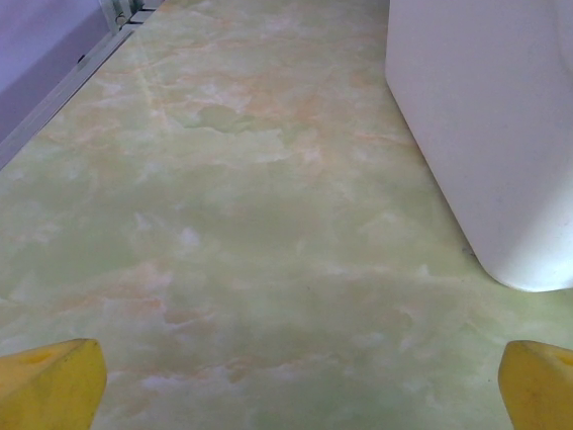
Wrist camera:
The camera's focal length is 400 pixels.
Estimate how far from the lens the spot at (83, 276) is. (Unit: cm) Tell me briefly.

The depth of the spot at (83, 276) is 19.2cm.

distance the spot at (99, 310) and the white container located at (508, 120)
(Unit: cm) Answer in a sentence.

The direct distance between the spot at (99, 310) and the white container located at (508, 120) works out to 18.5cm.

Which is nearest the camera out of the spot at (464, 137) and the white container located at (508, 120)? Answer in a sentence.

Between the spot at (464, 137) and the white container located at (508, 120), the lens is nearest to the white container located at (508, 120).

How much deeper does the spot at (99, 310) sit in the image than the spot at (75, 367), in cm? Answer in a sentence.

The additional distance from the camera to the spot at (99, 310), beyond the spot at (75, 367), is 9.5cm.

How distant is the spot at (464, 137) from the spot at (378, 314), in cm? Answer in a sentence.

The segment joining the spot at (378, 314) and the spot at (464, 137) has a length of 8.7cm.

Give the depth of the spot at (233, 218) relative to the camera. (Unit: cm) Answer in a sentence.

The camera sees the spot at (233, 218) at a depth of 21.1cm.

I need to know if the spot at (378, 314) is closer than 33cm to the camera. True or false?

True

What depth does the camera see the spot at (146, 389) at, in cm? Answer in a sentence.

From the viewpoint of this photo, the spot at (146, 389) is 15.7cm away.

